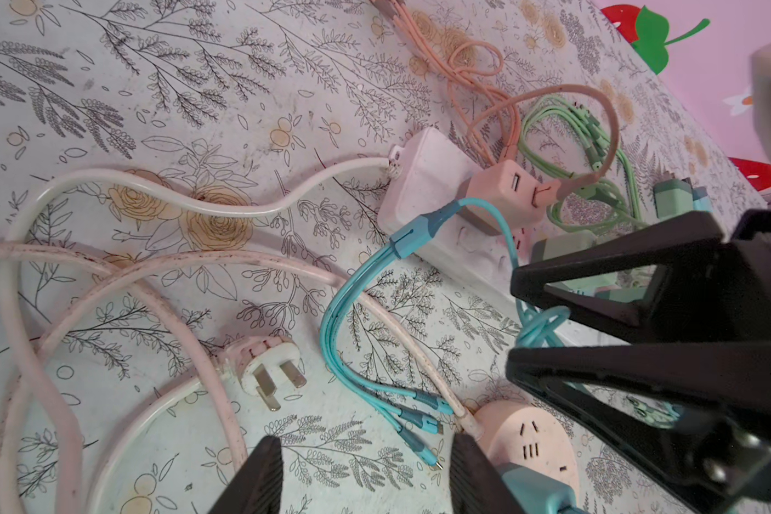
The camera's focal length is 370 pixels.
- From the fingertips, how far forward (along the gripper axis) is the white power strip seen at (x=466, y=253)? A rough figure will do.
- 7 in along the approach axis.
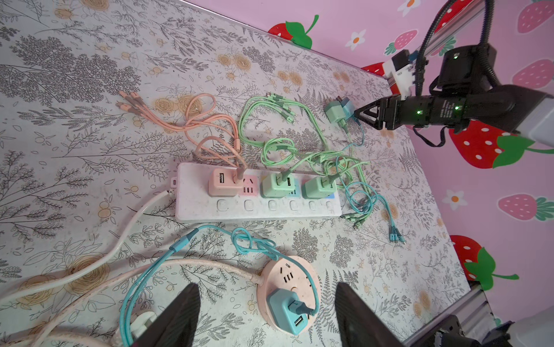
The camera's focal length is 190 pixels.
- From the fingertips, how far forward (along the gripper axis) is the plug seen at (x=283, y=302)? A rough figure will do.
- 3 in along the approach axis.
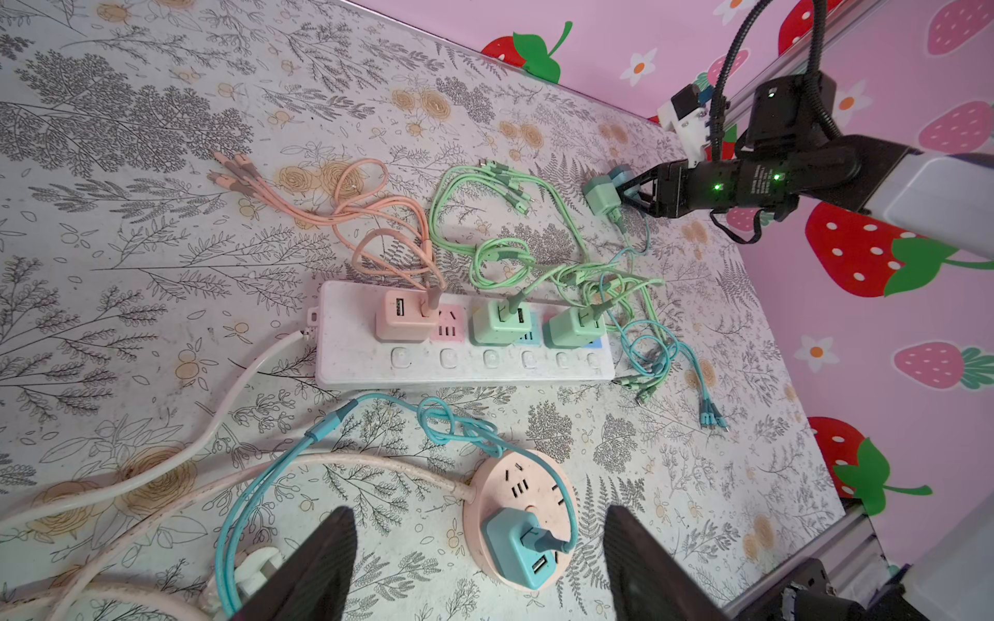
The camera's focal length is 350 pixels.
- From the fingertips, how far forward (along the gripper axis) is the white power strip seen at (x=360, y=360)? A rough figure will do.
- 7 in along the approach axis.
